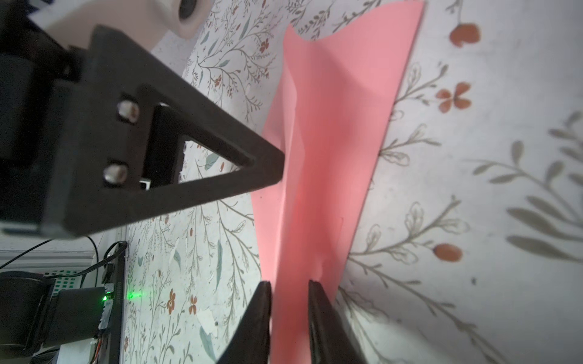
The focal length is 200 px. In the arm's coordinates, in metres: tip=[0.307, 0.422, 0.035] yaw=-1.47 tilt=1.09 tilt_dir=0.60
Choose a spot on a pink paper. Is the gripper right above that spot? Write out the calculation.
Pink paper: pixel (308, 251)
Going straight down, the gripper lands at: (288, 293)
Offset right in the picture: about 0.009 m
Offset up in the picture: about 0.017 m
Picture right, in the arm's axes = (cos(yaw), sin(yaw)) = (cos(-1.47), sin(-1.47)) = (0.101, -0.995)
Picture up, in the arm's axes = (-sin(yaw), cos(yaw)) = (0.995, 0.101)
Move = offset right * picture right + offset up * picture up = 0.009 * (0.101, -0.995) + 0.017 * (0.995, 0.101) = (0.018, -0.007) m
Goal = tip + move = (0.307, 0.422) + (0.018, -0.007) = (0.325, 0.415) m
Distance to move = sqrt(0.018^2 + (-0.007)^2) = 0.019 m
Lined up (within 0.02 m)? 0.019 < 0.02, so yes
